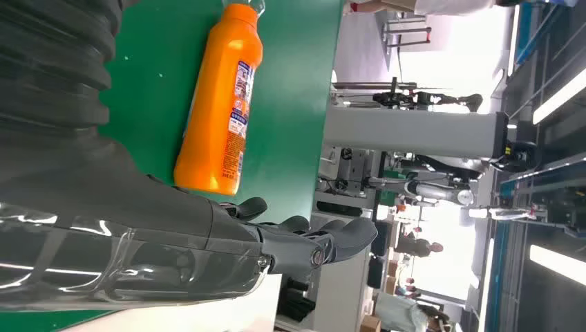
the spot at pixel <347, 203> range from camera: 220 centimetres
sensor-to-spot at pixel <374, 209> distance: 215 centimetres
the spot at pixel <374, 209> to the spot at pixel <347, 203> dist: 20 centimetres
